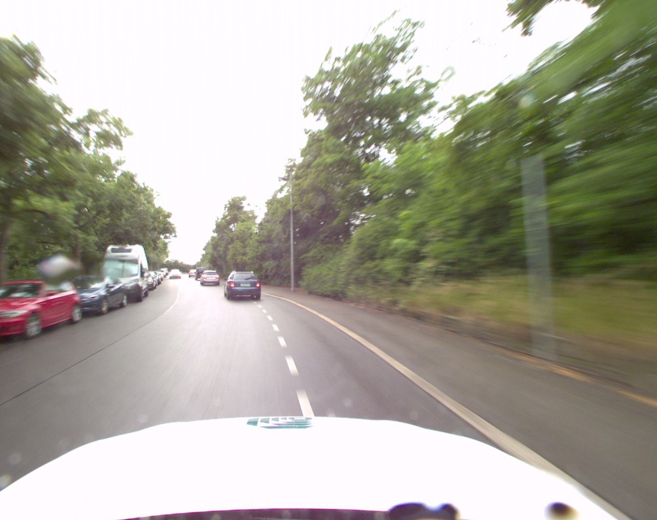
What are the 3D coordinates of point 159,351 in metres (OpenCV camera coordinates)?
(-3.17, 1.68, 7.10)

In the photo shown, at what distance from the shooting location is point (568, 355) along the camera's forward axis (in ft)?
19.9

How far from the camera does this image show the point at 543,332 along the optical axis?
614 centimetres

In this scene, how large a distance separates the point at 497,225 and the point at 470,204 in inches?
33.6

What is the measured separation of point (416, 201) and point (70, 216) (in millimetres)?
13986

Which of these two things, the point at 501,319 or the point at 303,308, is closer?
the point at 501,319

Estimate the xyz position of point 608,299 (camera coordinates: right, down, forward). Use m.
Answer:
(3.95, 0.57, 6.36)

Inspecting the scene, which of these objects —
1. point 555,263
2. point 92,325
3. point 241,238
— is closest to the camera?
point 555,263

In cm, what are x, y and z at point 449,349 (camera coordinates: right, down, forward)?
(202, 152, 722)

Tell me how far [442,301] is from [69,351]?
813 cm

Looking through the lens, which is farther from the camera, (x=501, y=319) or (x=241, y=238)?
(x=241, y=238)

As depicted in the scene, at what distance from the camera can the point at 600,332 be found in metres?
5.54

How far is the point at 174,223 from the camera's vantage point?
155ft

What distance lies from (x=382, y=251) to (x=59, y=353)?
9987 millimetres

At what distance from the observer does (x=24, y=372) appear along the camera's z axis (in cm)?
562

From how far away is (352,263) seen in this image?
17.1m

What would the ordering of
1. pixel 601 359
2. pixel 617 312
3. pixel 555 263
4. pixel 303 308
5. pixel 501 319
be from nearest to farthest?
pixel 601 359 < pixel 617 312 < pixel 501 319 < pixel 555 263 < pixel 303 308

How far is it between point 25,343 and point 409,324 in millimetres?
9178

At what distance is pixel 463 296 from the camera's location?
335 inches

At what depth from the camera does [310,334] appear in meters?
9.04

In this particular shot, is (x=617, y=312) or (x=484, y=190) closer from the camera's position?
(x=617, y=312)

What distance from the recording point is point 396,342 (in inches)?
313

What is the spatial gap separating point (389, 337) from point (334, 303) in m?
8.02
